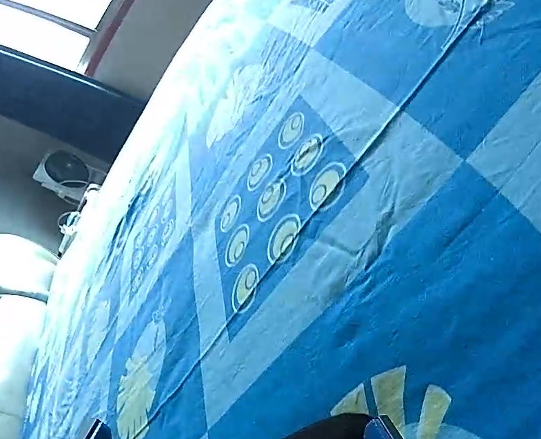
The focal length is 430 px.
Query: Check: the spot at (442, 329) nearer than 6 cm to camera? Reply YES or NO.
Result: NO
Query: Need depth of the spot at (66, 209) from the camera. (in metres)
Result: Depth: 2.682 m.
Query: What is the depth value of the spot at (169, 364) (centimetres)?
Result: I'd estimate 35.8 cm.
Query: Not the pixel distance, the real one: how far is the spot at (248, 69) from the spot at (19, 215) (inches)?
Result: Approximately 96.7 in.
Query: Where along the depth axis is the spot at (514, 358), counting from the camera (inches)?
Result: Looks like 4.8 in.
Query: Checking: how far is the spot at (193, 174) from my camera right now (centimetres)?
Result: Around 55.7 cm.
